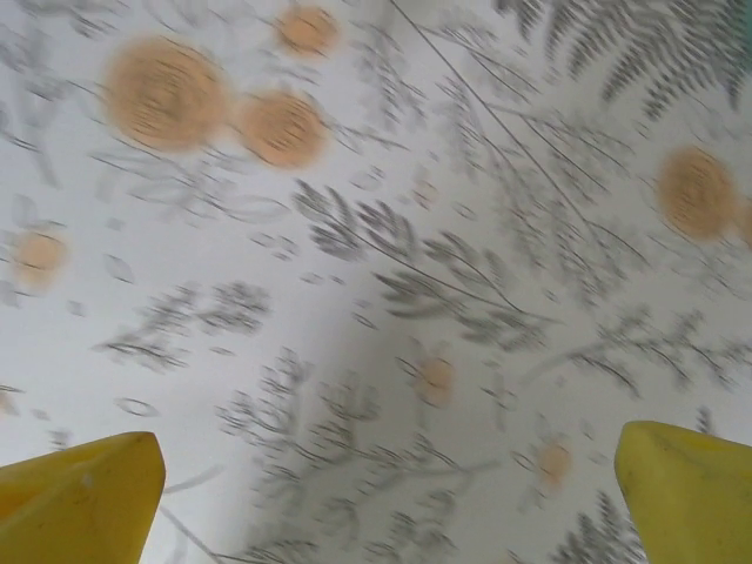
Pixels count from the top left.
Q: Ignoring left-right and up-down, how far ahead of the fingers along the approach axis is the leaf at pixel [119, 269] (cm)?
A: 6.8
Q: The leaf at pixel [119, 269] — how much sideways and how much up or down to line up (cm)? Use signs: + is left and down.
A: (+8.9, -1.0)
